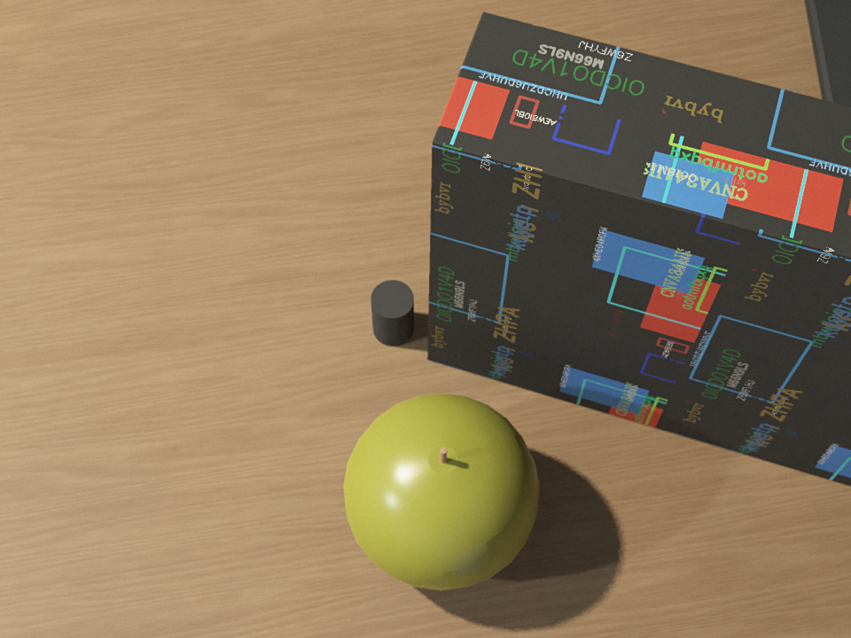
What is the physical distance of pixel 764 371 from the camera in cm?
47.8

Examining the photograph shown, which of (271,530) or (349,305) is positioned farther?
(349,305)

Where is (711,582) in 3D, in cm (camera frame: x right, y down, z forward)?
(11.9, 10.9, 52.4)

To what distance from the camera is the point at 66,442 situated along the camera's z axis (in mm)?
549

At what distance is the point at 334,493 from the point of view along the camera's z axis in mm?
540

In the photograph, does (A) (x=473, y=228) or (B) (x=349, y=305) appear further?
(B) (x=349, y=305)

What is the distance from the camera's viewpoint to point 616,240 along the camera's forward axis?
431 mm

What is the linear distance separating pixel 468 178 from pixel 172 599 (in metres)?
0.222

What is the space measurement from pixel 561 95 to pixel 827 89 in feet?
0.846

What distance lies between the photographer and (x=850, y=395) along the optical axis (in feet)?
1.553

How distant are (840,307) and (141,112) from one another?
1.184 ft

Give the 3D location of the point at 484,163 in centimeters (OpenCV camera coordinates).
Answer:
(1.9, -5.1, 41.5)

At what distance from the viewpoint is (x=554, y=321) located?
49.6 centimetres

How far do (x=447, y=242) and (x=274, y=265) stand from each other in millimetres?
144

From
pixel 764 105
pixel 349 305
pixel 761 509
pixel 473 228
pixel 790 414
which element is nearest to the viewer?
pixel 764 105

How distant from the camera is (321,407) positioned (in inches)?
21.95

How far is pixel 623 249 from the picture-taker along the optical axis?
1.425 feet

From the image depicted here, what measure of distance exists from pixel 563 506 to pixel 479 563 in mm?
74

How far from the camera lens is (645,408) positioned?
540 millimetres

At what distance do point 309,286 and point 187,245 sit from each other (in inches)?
2.46

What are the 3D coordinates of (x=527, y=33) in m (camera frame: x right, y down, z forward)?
(0.035, -0.098, 0.434)

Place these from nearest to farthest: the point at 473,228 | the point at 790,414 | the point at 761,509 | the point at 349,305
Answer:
the point at 473,228, the point at 790,414, the point at 761,509, the point at 349,305

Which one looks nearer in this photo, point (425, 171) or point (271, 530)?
point (271, 530)
